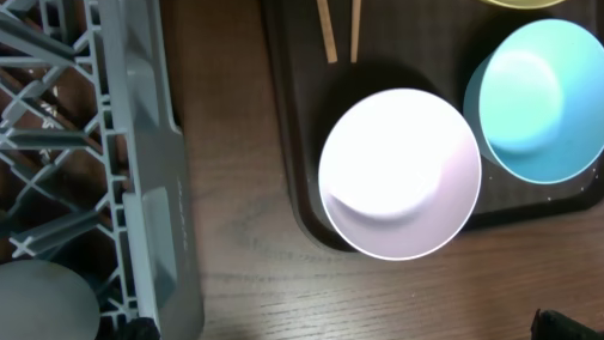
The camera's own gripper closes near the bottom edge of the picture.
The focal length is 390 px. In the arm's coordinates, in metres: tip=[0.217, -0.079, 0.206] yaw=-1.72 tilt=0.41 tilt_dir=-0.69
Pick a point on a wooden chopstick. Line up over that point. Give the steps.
Wooden chopstick: at (325, 4)
Where the gripper would land: (278, 210)
Offset right in the picture ≈ 0.035 m
Offset up in the picture ≈ 0.156 m
Picture right, in the arm's axes = (cos(yaw), sin(yaw)) = (cos(-1.72), sin(-1.72)) = (-0.149, -0.989)
Picture up, in the arm's axes = (-sin(yaw), cos(yaw)) = (0.989, -0.149)
Move = offset right × picture right + offset up × picture up = 0.035 × (-0.149, -0.989) + 0.156 × (0.989, -0.149) = (0.149, -0.058) m
Goal = tip + move = (0.217, -0.079) + (0.149, -0.058) = (0.366, -0.137) m
Distance to move = √(0.149² + (-0.058)²) = 0.160 m
Already lined up (within 0.02 m)? 0.160 ≥ 0.02, so no
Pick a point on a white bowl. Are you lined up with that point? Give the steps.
White bowl: at (400, 167)
Where the gripper would land: (278, 210)
Offset right in the picture ≈ 0.097 m
Offset up in the picture ≈ 0.036 m
Picture right, in the arm's axes = (cos(yaw), sin(yaw)) = (cos(-1.72), sin(-1.72)) = (-0.149, -0.989)
Picture up, in the arm's axes = (-sin(yaw), cos(yaw)) = (0.989, -0.149)
Move = offset right × picture right + offset up × picture up = 0.097 × (-0.149, -0.989) + 0.036 × (0.989, -0.149) = (0.021, -0.101) m
Goal = tip + move = (0.217, -0.079) + (0.021, -0.101) = (0.238, -0.180) m
Distance to move = √(0.021² + (-0.101)²) = 0.103 m
Lined up (within 0.02 m)? 0.103 ≥ 0.02, so no
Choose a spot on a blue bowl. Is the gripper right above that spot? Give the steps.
Blue bowl: at (541, 109)
Where the gripper would land: (278, 210)
Offset right in the picture ≈ 0.225 m
Offset up in the picture ≈ 0.086 m
Picture right, in the arm's axes = (cos(yaw), sin(yaw)) = (cos(-1.72), sin(-1.72)) = (-0.149, -0.989)
Picture up, in the arm's axes = (-sin(yaw), cos(yaw)) = (0.989, -0.149)
Move = offset right × picture right + offset up × picture up = 0.225 × (-0.149, -0.989) + 0.086 × (0.989, -0.149) = (0.052, -0.235) m
Goal = tip + move = (0.217, -0.079) + (0.052, -0.235) = (0.269, -0.314) m
Distance to move = √(0.052² + (-0.235)²) = 0.241 m
Lined up (within 0.02 m)? 0.241 ≥ 0.02, so no
